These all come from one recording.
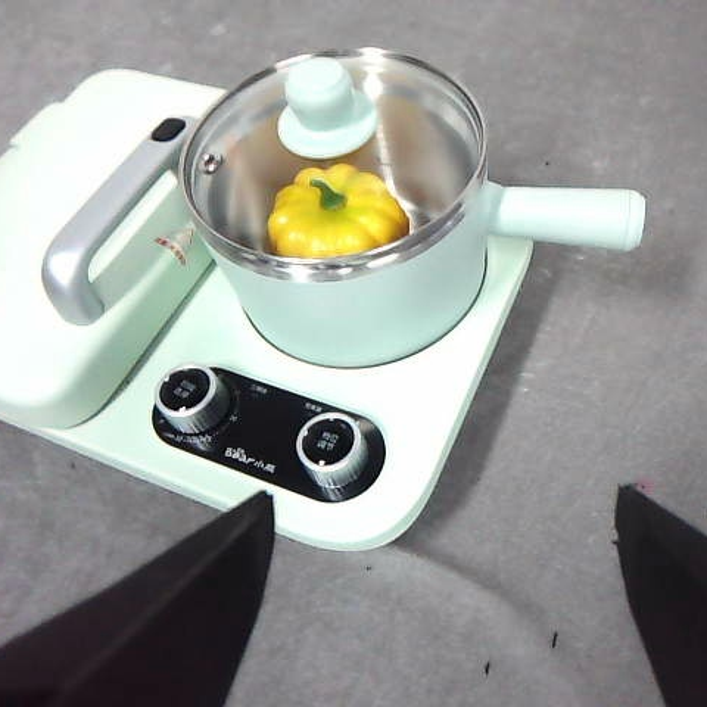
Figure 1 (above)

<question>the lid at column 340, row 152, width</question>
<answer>About 10.3 centimeters</answer>
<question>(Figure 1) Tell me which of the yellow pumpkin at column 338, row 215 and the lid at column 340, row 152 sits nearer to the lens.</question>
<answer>The lid</answer>
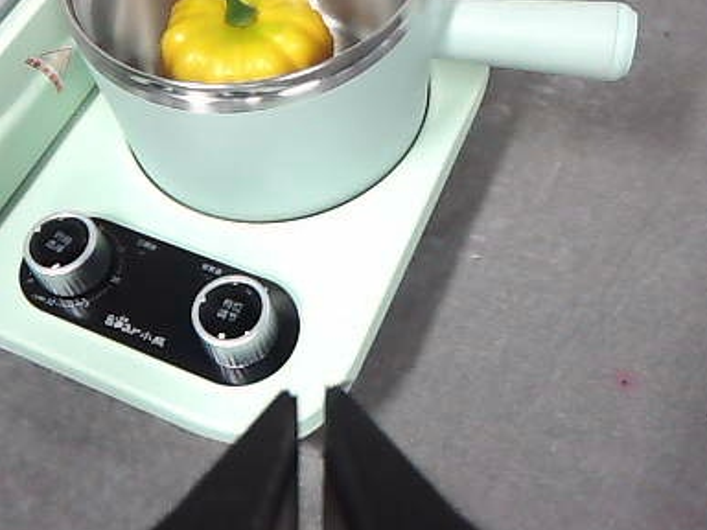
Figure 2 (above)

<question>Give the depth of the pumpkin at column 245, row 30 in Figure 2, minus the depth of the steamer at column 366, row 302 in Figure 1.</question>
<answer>5.0 centimeters</answer>
